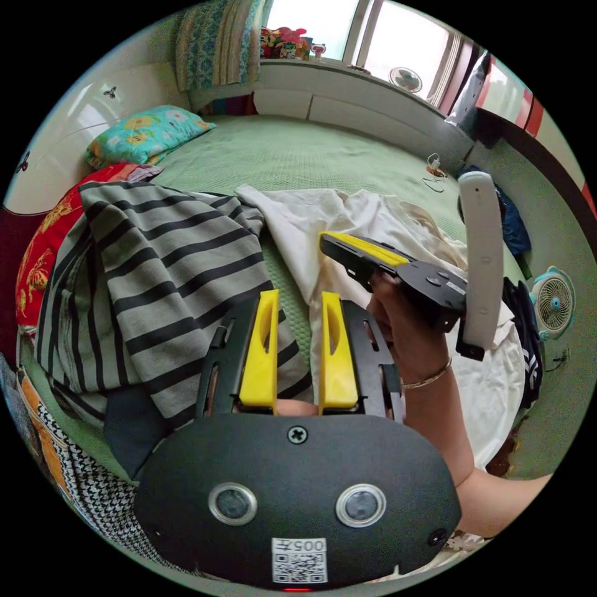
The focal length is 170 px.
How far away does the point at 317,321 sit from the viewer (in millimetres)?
221

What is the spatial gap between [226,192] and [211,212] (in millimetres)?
191

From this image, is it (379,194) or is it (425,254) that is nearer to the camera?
(425,254)

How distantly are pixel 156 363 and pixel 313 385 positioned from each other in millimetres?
157

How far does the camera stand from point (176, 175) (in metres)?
0.350

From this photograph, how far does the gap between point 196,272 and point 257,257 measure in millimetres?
75

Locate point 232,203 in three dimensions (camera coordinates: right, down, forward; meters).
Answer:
(-0.096, -0.138, 0.212)

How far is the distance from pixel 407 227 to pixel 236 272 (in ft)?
1.261

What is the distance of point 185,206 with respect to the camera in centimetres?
16.3

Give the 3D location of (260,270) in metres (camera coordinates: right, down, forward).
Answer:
(-0.048, -0.038, 0.203)

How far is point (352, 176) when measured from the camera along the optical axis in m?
0.421

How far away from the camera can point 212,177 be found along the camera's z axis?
34.8 cm

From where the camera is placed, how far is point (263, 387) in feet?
0.218

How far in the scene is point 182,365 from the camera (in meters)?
0.125

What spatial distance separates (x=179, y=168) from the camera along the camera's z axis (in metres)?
0.367

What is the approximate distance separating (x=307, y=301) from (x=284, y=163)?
0.421m

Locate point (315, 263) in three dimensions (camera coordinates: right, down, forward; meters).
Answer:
(0.020, -0.057, 0.249)

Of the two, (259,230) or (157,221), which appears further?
(259,230)

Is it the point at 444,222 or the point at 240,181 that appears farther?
the point at 444,222

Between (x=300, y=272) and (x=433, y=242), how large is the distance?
0.355 meters

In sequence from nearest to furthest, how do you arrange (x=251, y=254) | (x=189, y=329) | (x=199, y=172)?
(x=189, y=329) → (x=251, y=254) → (x=199, y=172)

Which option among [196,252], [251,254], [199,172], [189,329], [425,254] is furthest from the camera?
[199,172]

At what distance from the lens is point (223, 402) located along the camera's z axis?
0.195 ft
